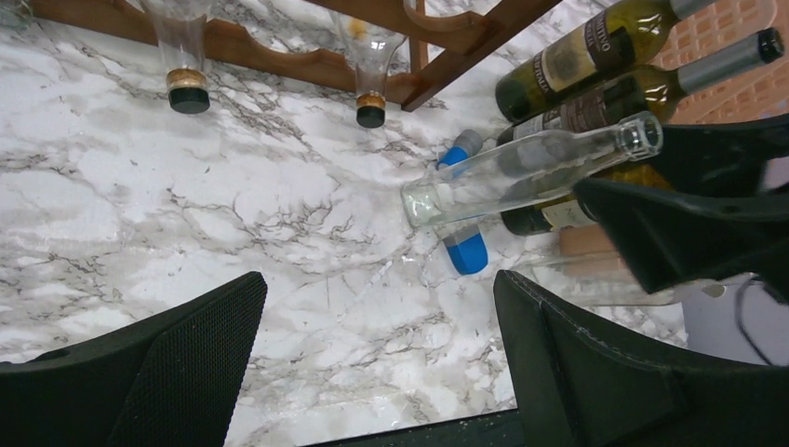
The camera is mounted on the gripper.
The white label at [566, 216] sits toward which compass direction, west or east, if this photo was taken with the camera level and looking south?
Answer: west
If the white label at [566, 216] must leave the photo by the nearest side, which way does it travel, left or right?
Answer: right
